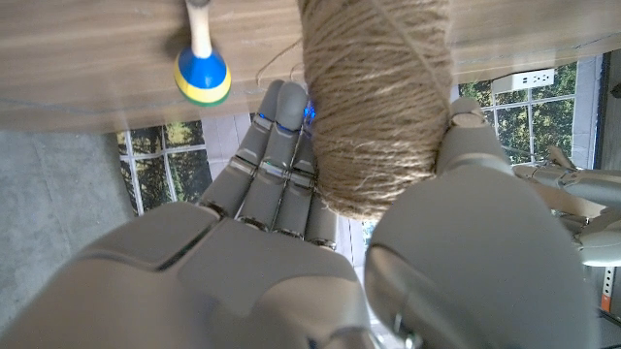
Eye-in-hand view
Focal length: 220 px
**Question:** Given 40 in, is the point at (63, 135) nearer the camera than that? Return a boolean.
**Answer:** true

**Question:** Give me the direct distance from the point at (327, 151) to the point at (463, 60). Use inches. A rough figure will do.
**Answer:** My estimate is 20 in.

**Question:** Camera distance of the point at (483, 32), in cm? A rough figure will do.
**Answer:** Roughly 32 cm.

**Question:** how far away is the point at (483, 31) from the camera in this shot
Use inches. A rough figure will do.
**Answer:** Around 12 in.

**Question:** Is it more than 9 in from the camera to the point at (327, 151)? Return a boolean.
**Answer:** false

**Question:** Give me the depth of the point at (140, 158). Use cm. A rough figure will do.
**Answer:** Somewhere near 70 cm.

